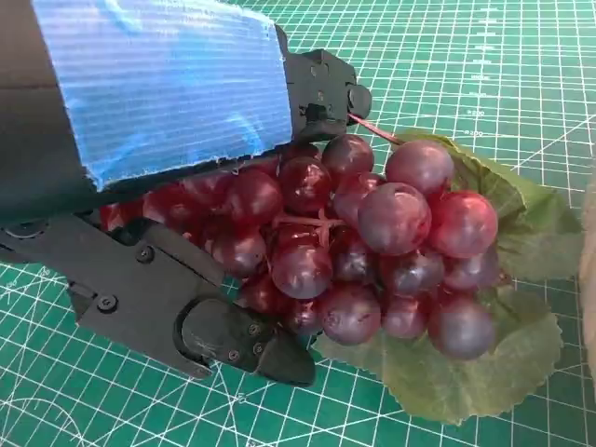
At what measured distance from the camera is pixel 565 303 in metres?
0.128

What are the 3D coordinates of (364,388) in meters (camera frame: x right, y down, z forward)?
(0.023, 0.055, 0.124)

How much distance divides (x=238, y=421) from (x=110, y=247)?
83 millimetres

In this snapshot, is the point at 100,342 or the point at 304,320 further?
the point at 100,342

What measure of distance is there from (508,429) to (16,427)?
0.171 m

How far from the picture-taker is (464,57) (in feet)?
0.744

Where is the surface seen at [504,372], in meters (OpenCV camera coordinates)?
(0.060, 0.042, 0.104)

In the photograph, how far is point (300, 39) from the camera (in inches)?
10.53

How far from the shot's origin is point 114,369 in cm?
14.2

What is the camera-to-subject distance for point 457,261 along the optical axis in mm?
93

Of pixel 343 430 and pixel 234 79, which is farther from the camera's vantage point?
pixel 343 430

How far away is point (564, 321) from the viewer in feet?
0.410

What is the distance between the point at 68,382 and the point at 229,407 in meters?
0.068

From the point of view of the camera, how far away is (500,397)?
0.105 m

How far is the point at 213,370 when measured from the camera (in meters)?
0.136

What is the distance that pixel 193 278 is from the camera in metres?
0.085

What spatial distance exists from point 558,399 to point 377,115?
0.502 feet

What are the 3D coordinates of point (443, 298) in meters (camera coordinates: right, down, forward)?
(0.039, 0.019, 0.096)

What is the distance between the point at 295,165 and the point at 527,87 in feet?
0.551

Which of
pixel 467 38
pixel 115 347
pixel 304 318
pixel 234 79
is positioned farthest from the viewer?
pixel 467 38

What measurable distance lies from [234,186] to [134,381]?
0.088m

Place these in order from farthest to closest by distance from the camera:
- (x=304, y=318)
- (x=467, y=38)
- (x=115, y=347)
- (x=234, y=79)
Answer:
(x=467, y=38) > (x=115, y=347) > (x=304, y=318) > (x=234, y=79)

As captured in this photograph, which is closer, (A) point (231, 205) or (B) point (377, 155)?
(A) point (231, 205)
